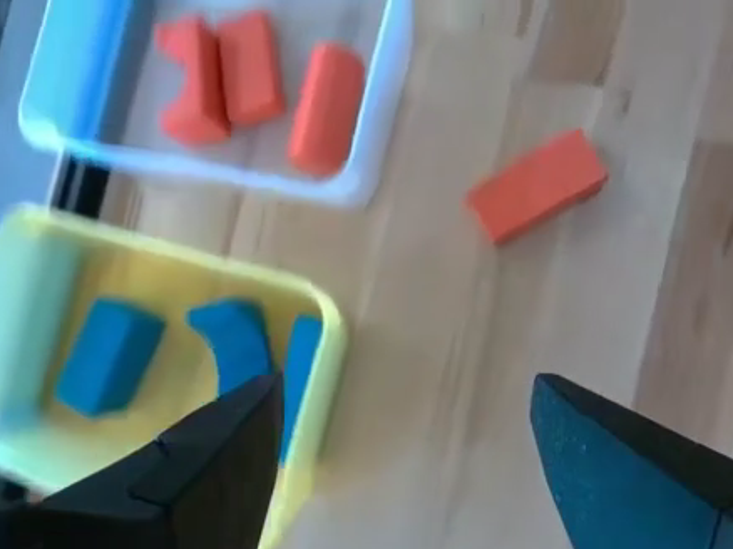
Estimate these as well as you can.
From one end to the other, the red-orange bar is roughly 61 mm.
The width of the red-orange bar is 32 mm.
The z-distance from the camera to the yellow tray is 310 mm.
